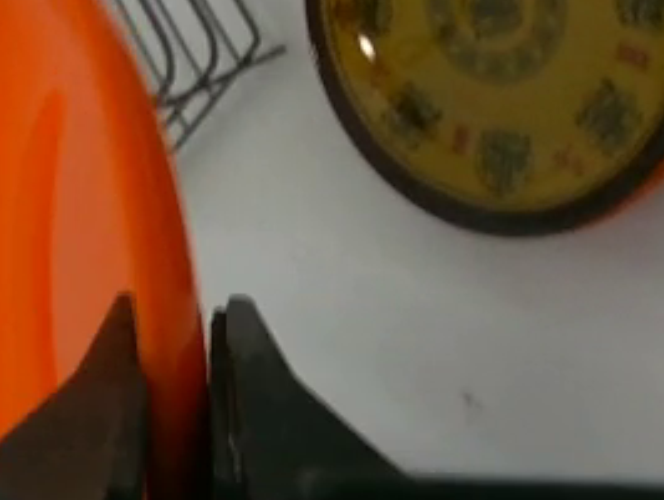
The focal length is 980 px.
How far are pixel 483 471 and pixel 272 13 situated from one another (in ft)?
0.674

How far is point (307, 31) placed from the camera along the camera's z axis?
1.200ft

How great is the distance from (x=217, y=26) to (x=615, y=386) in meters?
0.226

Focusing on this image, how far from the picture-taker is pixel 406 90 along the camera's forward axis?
1.156 ft

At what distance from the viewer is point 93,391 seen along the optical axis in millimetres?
101

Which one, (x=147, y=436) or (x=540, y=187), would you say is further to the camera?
(x=540, y=187)

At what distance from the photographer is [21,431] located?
0.090m

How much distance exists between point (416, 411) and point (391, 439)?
25mm

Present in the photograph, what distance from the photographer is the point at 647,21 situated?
284 mm

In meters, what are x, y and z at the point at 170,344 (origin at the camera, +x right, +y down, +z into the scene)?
(-0.019, 0.011, 0.113)

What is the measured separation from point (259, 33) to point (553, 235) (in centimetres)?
16.4

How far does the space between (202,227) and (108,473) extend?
1.387 feet

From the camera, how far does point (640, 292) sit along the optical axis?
329 mm

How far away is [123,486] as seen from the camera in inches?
3.08

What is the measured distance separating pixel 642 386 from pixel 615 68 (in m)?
0.108

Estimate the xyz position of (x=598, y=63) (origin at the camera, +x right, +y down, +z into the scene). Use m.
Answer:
(0.078, -0.056, 0.301)

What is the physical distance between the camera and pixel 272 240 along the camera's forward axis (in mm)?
460

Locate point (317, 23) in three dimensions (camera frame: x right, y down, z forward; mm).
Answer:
(-6, -85, 363)

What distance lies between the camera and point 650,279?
32.5cm
